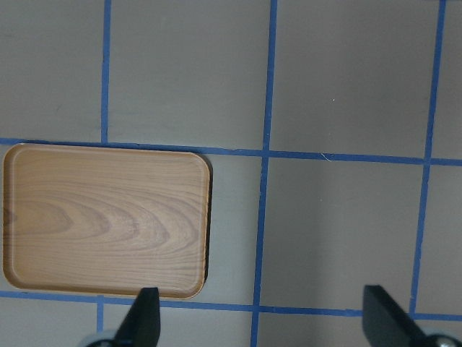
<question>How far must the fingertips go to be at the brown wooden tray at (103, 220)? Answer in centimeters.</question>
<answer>41.0 centimeters in a straight line.</answer>
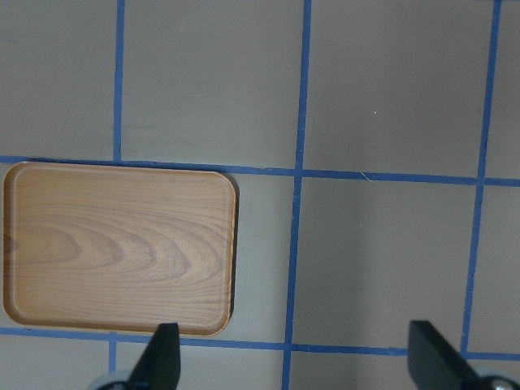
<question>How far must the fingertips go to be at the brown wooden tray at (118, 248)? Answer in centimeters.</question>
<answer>40.9 centimeters in a straight line.</answer>
